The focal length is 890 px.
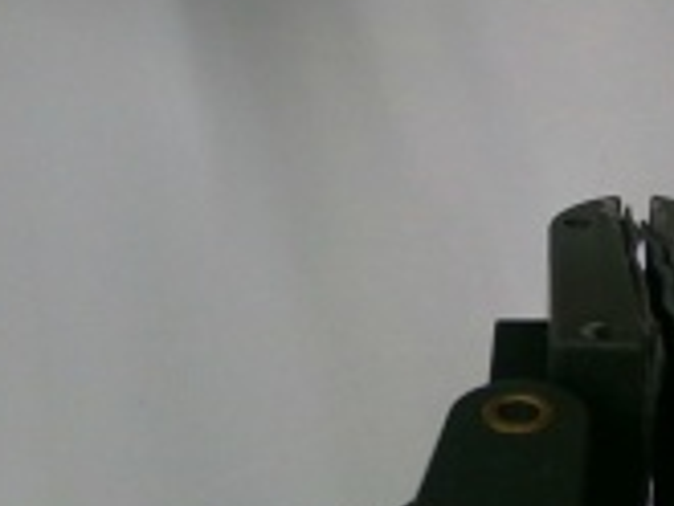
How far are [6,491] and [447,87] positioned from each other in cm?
12.4

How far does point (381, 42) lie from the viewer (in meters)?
0.209

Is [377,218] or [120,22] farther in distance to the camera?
[120,22]

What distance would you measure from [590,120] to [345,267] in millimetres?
60

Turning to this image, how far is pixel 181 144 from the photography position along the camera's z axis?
219mm

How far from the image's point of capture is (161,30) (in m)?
0.234

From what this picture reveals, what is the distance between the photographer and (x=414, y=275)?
185mm

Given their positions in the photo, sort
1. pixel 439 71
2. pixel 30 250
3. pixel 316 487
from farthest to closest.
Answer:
pixel 30 250, pixel 439 71, pixel 316 487

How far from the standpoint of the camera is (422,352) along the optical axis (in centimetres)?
17.8

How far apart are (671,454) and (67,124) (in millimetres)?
190

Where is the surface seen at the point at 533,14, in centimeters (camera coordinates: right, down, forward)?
(4.4, -5.5, 19.6)

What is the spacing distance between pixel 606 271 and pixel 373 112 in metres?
0.124

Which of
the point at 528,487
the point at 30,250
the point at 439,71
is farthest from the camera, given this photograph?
the point at 30,250

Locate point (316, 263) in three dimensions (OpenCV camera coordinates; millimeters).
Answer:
(-3, 2, 195)

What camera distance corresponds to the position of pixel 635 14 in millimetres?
186

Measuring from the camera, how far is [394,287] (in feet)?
0.610

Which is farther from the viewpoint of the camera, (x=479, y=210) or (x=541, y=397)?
(x=479, y=210)

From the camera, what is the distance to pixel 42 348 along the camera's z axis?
0.213 meters

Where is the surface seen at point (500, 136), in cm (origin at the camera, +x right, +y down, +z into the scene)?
(3.5, -2.5, 18.9)

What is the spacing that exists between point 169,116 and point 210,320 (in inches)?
2.13

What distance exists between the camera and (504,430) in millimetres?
67

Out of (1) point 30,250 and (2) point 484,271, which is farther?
(1) point 30,250
